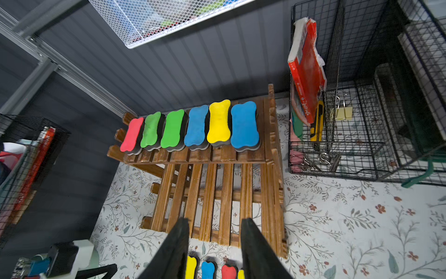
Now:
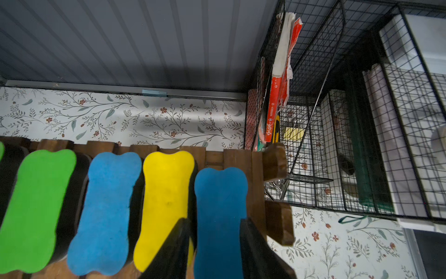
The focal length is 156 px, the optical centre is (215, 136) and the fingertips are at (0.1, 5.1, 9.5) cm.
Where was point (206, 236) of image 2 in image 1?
[236, 127]
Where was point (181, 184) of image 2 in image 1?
[225, 111]
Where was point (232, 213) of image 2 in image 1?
[248, 119]
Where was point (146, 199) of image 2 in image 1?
[210, 118]
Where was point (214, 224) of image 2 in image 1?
[240, 123]
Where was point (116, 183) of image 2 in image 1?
[199, 116]
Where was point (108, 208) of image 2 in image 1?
[196, 124]
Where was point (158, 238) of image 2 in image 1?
[216, 130]
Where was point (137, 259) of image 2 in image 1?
[208, 138]
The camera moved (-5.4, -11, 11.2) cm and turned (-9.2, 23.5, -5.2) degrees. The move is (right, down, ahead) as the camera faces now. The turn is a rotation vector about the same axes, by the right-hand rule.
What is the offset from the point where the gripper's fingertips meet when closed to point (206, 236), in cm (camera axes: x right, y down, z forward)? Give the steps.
Same point in image 1: (236, 127)
Lens distortion: small
Without the rotation = (236, 127) rotated by (9.2, -23.5, 5.2) degrees = (172, 99)
Parallax in y = 99 - 236 = -137 px
Pixels from centre = 99 - 136 = -37 px
Depth = (focal length * move down - pixels from centre * move ahead) / parallax = (156 * (-11) - (-37) * 11.2) / (-137) = (-1716 - (-414.4)) / (-137) = -1301.6 / (-137) = 9.5 cm
Right of the camera ≈ -0.6 cm
Down from the camera ≈ 5.7 cm
From the fingertips = (right, down, depth) - fingertips = (-0.6, 5.7, 9.5) - (0.1, 5.1, 9.5) = (-0.7, 0.6, 0.0) cm
Between the fingers? yes
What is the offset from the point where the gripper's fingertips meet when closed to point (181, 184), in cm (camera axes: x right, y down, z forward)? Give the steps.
Same point in image 1: (225, 111)
Lens distortion: small
Without the rotation = (225, 111) rotated by (9.2, -23.5, 5.2) degrees = (162, 80)
Parallax in y = 80 - 184 = -104 px
Pixels from centre = 80 - 136 = -56 px
Depth = (focal length * move down - pixels from centre * move ahead) / parallax = (156 * (-11) - (-56) * 11.2) / (-104) = (-1716 - (-627.2)) / (-104) = -1088.8 / (-104) = 10.5 cm
Right of the camera ≈ -2.3 cm
Down from the camera ≈ 3.0 cm
From the fingertips = (right, down, depth) - fingertips = (-2.3, 3.0, 10.5) - (0.1, 5.1, 9.5) = (-2.4, -2.1, 1.0) cm
Between the fingers? no
